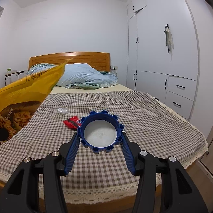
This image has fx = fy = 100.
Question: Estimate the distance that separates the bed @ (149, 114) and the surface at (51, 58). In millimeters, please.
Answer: approx. 2064 millimeters

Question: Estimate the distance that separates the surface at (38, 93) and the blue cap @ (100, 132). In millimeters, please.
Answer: approx. 91 millimeters

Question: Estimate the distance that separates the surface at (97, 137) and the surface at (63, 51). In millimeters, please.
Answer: approx. 2210 millimeters

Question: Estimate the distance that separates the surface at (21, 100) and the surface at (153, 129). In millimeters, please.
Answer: approx. 433 millimeters

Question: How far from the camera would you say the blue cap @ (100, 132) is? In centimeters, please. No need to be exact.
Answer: approx. 12 centimeters

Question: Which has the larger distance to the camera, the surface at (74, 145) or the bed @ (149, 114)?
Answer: the bed @ (149, 114)

